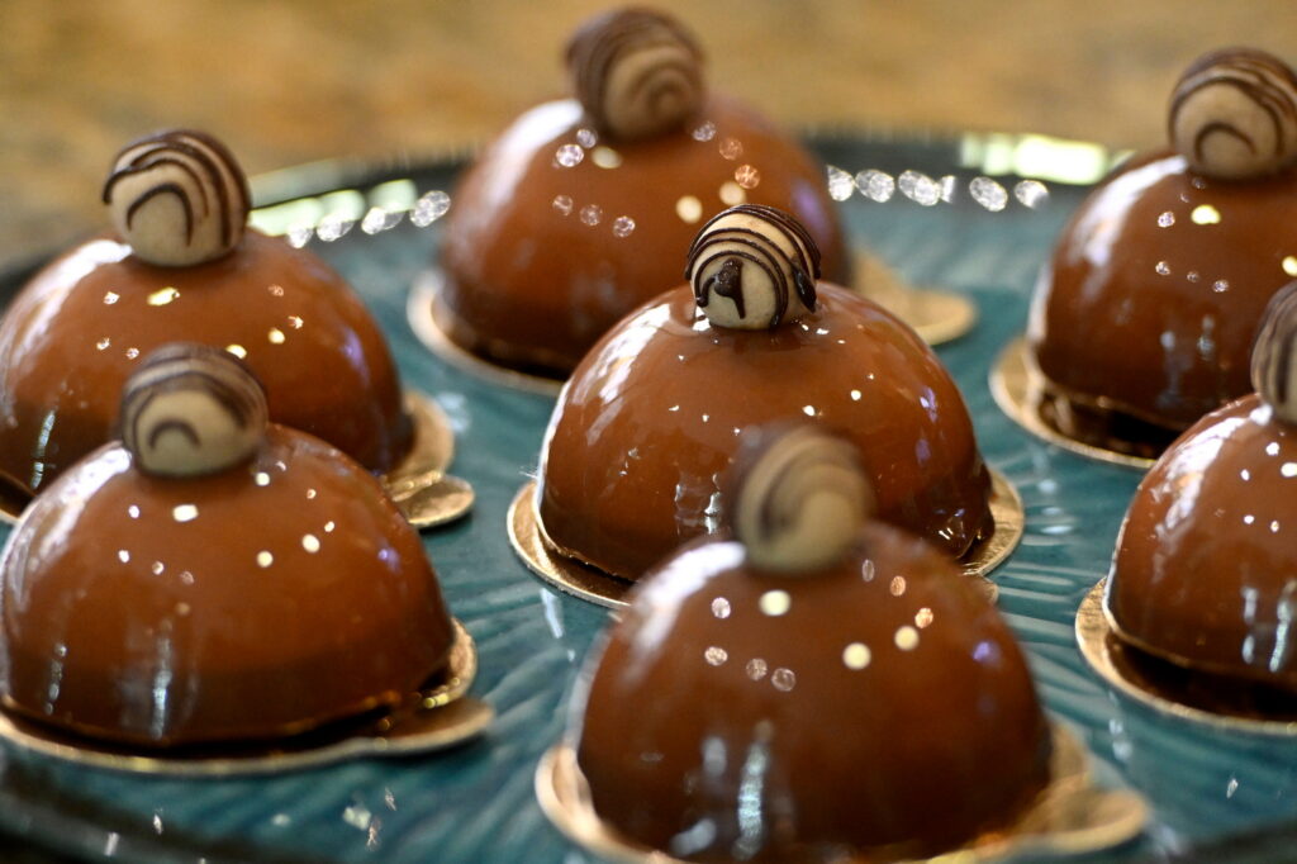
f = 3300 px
Of the cream colored truffle near (x=177, y=199) and the gold foil cake base near (x=1034, y=832), the one nearer the lens is the gold foil cake base.
Pixel (x=934, y=667) sits 47 centimeters from the camera.
Measured in 3D, the distance from the gold foil cake base near (x=1034, y=832) to the gold cardboard round near (x=618, y=589) is 11 centimeters.
The scene depth at the gold cardboard round near (x=618, y=589) is 55 centimeters.
Depth-wise, pixel (x=90, y=384) exceeds pixel (x=809, y=501) by 11 centimeters.
The image puts the chocolate mousse cake near (x=809, y=684) at a depth of 46 centimeters.
The camera sees the white chocolate ball near (x=193, y=412) at a depth of 49 centimeters.
